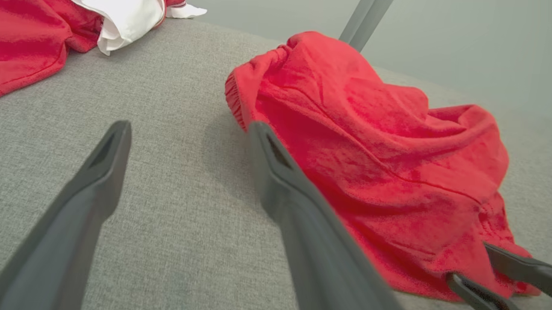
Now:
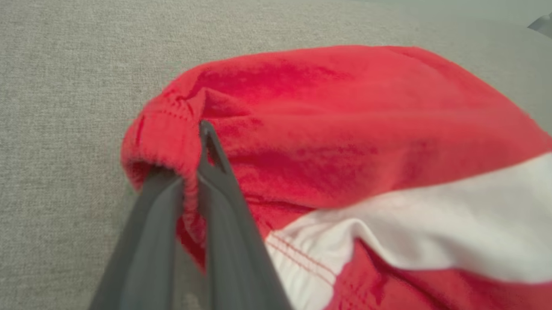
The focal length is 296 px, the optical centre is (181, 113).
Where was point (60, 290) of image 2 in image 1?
[222, 132]
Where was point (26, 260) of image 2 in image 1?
[207, 118]
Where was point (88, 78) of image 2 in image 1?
[234, 66]
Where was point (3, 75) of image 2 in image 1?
[193, 55]
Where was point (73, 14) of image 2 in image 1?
[224, 40]
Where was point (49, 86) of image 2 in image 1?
[215, 64]
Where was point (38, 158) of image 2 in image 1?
[211, 87]
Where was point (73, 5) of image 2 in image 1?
[224, 37]
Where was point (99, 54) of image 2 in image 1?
[240, 58]
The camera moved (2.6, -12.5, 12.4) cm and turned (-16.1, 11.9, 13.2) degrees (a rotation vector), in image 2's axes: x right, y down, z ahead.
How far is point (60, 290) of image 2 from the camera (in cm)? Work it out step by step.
Match in image 1: (222, 132)
Lens distortion: small
Without the rotation = (222, 132) rotated by (16.1, -11.9, -13.2) degrees = (154, 45)
Shift in y = 45 - 290 = -245 px
Pixels from centre = 45 - 113 = -68 px
Depth = (focal length * move down - pixels from centre * move ahead) / shift = (296 * (-12.5) - (-68) * 12.4) / (-245) = (-3700 - (-843.2)) / (-245) = -2856.8 / (-245) = 11.7 cm
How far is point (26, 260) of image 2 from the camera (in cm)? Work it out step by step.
Match in image 1: (207, 118)
Lens distortion: small
Without the rotation = (207, 118) rotated by (16.1, -11.9, -13.2) degrees = (136, 34)
Shift in y = 34 - 260 = -226 px
Pixels from centre = 34 - 113 = -79 px
Depth = (focal length * move down - pixels from centre * move ahead) / shift = (296 * (-12.5) - (-79) * 12.4) / (-226) = (-3700 - (-979.6)) / (-226) = -2720.4 / (-226) = 12.0 cm
